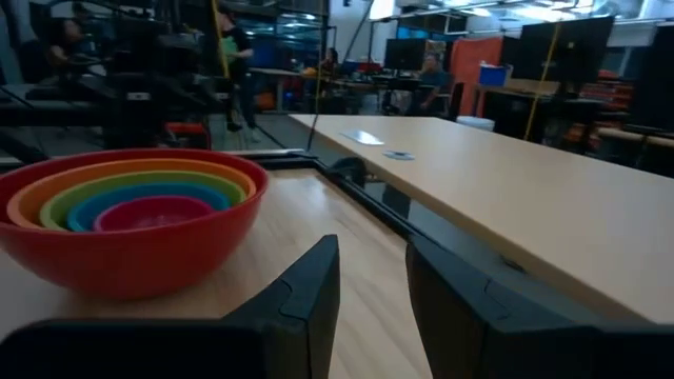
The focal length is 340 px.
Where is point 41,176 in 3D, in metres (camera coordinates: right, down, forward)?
(-0.328, -0.016, 0.373)

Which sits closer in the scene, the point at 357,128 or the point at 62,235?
the point at 62,235

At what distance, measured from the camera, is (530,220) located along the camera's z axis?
0.517m

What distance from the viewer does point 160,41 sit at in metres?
0.517

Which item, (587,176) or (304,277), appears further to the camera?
(587,176)

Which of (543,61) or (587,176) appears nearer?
(587,176)

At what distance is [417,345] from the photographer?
31.2cm

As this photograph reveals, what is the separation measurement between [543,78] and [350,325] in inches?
94.24

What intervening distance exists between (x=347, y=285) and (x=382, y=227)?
165mm

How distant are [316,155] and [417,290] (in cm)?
73.2

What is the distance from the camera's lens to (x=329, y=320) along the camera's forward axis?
8.6 cm

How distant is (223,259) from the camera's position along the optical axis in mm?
354

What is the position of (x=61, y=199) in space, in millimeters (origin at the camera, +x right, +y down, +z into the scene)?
(-295, 9, 360)

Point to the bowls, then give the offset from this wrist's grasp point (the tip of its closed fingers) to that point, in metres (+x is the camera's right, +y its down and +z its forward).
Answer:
[132, 216], offset (-0.254, 0.011, 0.291)

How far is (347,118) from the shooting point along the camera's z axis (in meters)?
1.290

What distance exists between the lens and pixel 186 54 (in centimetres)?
54.5

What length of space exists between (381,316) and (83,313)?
28.2cm

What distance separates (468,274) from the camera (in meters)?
0.078
